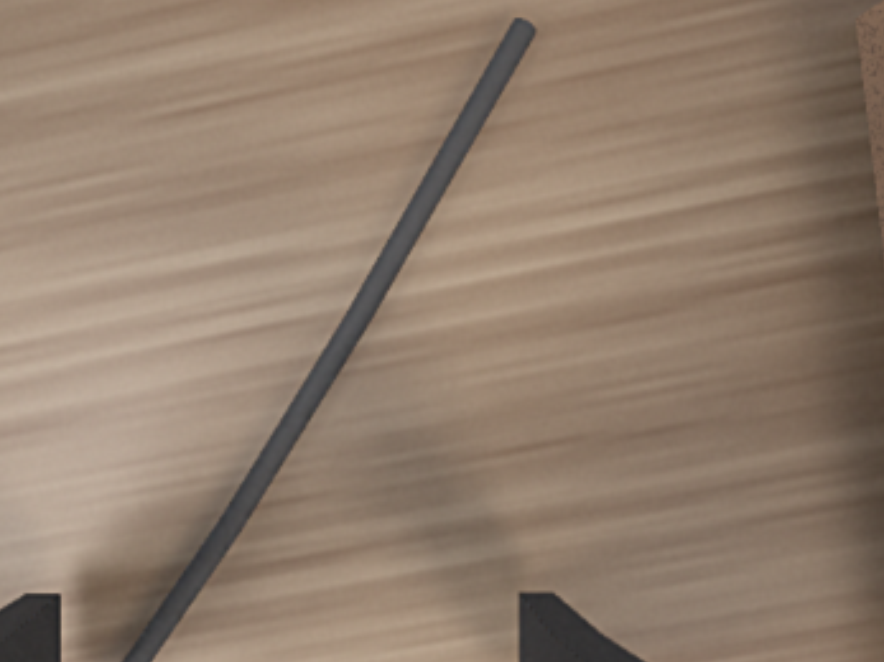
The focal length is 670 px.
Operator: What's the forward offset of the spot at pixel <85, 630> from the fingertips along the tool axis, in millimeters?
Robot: 12 millimeters
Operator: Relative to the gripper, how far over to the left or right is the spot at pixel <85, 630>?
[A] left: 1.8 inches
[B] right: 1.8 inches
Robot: [A]
